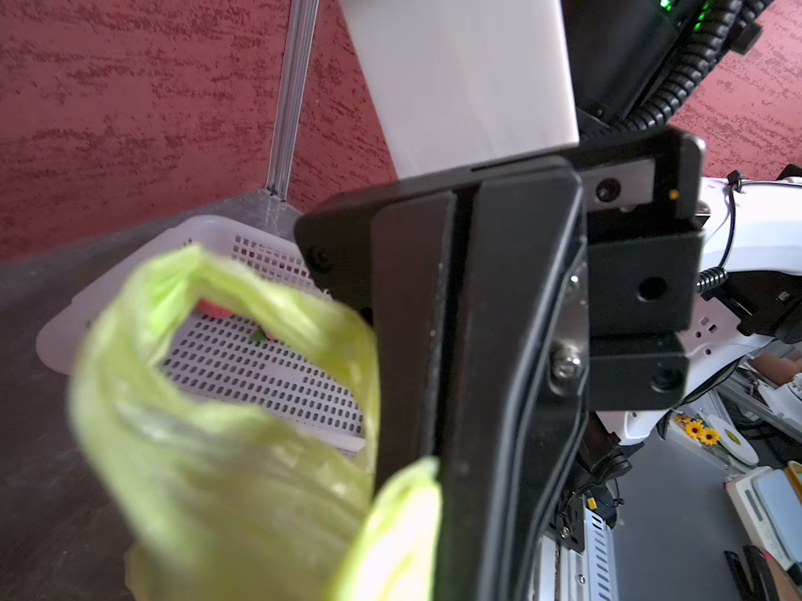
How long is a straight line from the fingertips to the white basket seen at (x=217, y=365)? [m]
0.449 m.
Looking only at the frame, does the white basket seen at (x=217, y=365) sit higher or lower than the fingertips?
Higher.
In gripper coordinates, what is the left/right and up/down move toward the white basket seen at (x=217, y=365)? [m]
0.290 m to the left and 0.176 m down.
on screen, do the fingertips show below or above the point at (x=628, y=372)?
Below.
